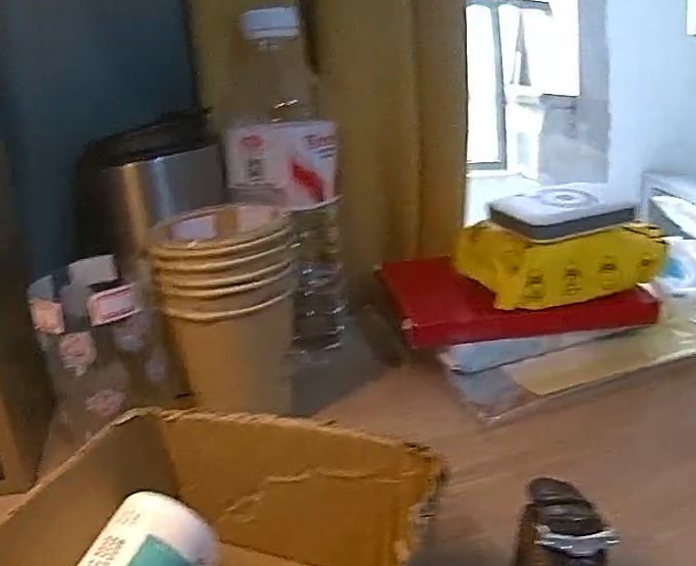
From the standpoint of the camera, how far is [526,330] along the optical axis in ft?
1.250

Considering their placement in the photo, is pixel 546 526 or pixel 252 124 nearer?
pixel 546 526

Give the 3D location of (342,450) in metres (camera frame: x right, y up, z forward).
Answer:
(-0.001, -0.057, 0.213)

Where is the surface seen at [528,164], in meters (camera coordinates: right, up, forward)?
(0.648, 0.442, 2.191)

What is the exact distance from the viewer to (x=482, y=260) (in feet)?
1.325

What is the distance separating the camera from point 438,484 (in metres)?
0.186

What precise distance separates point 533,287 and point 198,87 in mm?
236

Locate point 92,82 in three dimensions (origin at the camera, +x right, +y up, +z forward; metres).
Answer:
(-0.147, 0.128, 0.347)

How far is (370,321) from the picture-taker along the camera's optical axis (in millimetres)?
455

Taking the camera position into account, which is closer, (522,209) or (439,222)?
(522,209)

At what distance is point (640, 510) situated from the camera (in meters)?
0.257

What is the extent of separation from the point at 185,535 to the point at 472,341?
0.228 meters

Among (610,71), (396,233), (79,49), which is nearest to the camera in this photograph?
(79,49)

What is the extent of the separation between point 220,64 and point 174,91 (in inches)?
1.36

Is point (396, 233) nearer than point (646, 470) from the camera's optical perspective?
No

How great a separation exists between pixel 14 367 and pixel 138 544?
165 millimetres

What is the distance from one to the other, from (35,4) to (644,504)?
41.8cm

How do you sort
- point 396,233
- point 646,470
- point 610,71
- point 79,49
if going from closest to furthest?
point 646,470
point 79,49
point 396,233
point 610,71

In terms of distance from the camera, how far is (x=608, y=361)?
37.7cm

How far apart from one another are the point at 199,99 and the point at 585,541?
12.94 inches

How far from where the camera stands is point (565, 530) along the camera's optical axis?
16.9 cm

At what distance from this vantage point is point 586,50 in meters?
2.057

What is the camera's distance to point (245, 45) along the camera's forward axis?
0.360 metres
